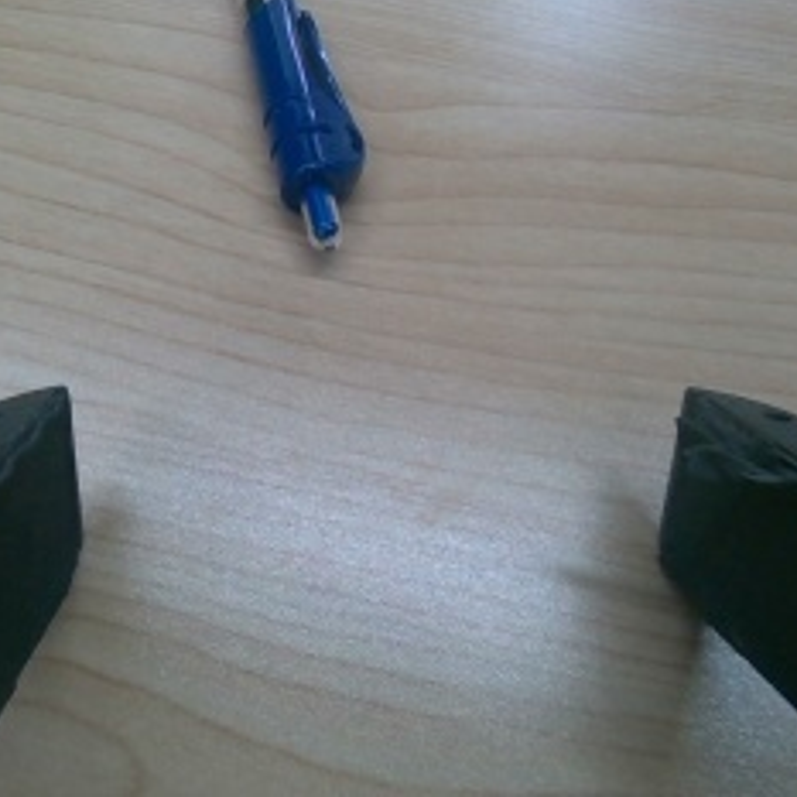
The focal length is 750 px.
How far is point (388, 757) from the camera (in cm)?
9.1
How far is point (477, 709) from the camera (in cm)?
9.4
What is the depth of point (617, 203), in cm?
13.2
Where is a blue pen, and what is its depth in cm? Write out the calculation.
Pixel: (309, 124)
Edge pixels: (265, 117), (342, 98)
Apparent span = √((342 - 265)² + (117 - 98)²) = 79 px
Real span ≈ 1.4 cm
Distance from the camera = focal length · real span / apparent span = 750 · 1.4 / 79 = 13.3 cm
